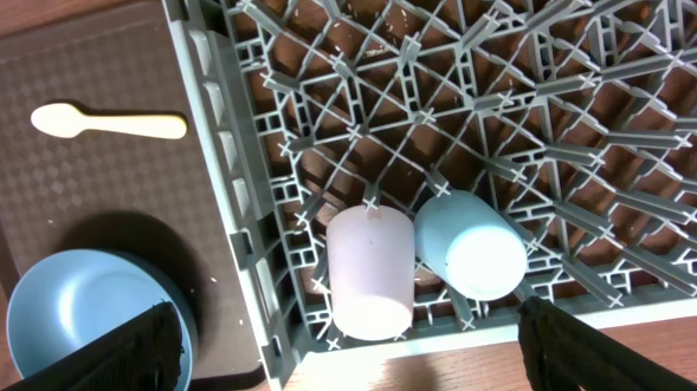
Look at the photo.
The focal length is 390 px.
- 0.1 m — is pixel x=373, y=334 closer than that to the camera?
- No
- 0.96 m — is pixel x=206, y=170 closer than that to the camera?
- Yes
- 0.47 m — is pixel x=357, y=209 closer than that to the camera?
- Yes
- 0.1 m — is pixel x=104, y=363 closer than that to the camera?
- Yes
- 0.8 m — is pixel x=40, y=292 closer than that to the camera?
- Yes
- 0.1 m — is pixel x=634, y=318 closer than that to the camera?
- No
